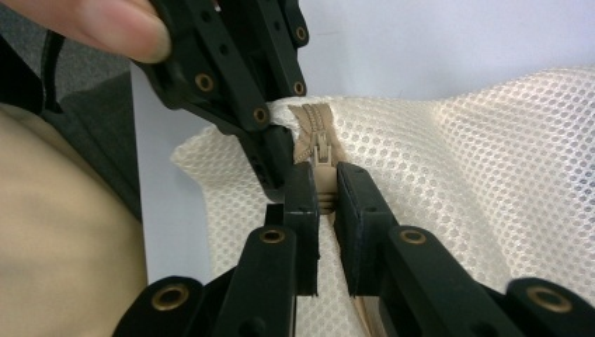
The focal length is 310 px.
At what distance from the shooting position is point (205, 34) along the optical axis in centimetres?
9.2

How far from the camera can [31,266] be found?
16.2cm

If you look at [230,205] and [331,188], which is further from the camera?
[230,205]

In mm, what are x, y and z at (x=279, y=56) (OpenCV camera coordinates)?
(-7, -44, 119)

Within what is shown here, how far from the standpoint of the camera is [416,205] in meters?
0.108

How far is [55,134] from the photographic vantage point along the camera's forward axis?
0.221 m

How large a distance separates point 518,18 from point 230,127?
206 millimetres

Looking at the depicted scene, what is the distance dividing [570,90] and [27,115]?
33.4 centimetres

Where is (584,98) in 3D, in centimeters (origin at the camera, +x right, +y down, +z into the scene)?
(13.5, -3.2, 14.2)

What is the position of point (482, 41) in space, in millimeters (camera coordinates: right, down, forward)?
(116, -79, 190)

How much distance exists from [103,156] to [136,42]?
18.0cm

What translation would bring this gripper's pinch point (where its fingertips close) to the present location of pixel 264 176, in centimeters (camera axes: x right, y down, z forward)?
(-2.1, -0.4, 0.0)

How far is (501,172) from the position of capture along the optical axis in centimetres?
15.3

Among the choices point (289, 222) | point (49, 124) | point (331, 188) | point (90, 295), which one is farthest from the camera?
point (49, 124)

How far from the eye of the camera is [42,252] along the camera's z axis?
0.168 m

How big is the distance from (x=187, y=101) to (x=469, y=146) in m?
0.138

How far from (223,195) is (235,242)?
2.4 centimetres

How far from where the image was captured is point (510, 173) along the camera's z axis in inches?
5.98

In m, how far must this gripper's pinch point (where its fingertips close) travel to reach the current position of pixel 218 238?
0.062

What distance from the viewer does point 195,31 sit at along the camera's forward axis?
3.55 inches

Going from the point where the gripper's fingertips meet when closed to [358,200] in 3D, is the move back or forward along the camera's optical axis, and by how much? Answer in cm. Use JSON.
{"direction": "back", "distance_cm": 3.5}

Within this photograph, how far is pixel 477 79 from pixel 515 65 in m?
0.028

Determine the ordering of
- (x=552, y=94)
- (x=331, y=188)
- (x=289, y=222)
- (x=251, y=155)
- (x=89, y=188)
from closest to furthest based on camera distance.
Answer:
(x=289, y=222) → (x=331, y=188) → (x=251, y=155) → (x=552, y=94) → (x=89, y=188)

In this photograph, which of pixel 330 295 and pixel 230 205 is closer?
pixel 330 295

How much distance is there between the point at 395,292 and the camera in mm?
67

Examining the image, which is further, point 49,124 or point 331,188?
point 49,124

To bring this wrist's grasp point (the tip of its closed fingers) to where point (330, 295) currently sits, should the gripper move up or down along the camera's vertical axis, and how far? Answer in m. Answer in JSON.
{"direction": "down", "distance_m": 0.035}
